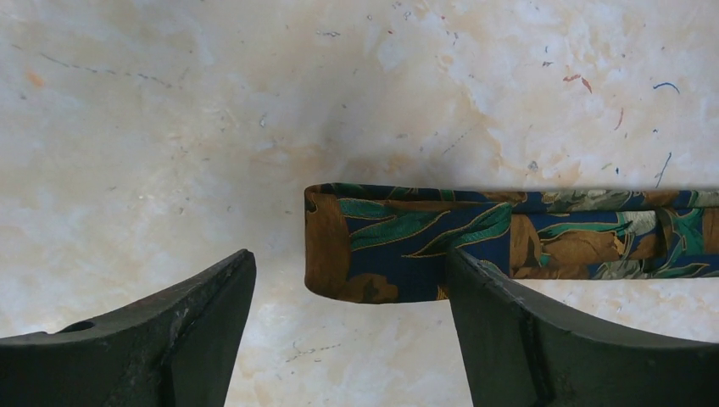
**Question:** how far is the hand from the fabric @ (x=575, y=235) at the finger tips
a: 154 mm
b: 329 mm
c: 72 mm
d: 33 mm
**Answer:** a

